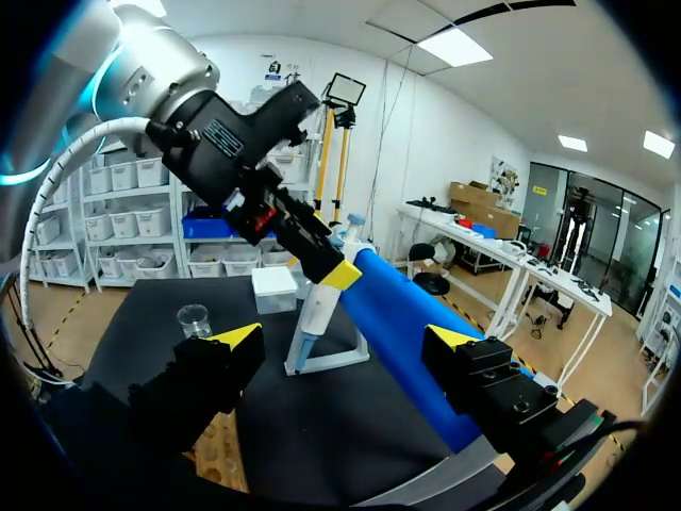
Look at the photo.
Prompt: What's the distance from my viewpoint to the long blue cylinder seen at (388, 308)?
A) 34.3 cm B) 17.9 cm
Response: B

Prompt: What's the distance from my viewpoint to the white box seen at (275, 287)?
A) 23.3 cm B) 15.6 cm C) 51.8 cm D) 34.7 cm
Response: C

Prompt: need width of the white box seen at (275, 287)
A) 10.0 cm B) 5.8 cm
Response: A

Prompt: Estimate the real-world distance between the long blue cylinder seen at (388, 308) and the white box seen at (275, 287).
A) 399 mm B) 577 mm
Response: A

